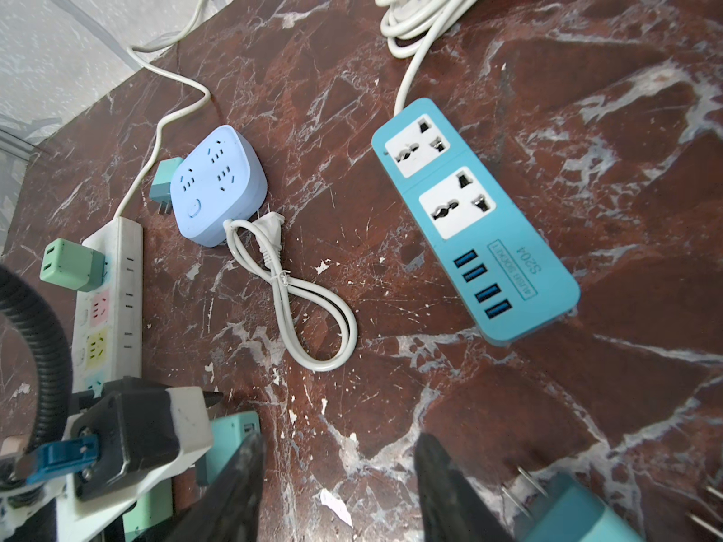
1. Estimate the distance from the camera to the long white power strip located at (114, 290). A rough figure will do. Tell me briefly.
It's about 0.31 meters away.
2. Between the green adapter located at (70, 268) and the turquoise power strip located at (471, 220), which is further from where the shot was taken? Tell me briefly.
The green adapter, it's more distant.
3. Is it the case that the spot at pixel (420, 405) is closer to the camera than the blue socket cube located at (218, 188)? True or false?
True.
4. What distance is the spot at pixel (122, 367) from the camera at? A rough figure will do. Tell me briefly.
It's roughly 0.29 meters from the lens.
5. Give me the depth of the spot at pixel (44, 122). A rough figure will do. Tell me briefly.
It's roughly 0.59 meters from the lens.
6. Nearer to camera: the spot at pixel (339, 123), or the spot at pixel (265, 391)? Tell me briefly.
That would be the spot at pixel (265, 391).
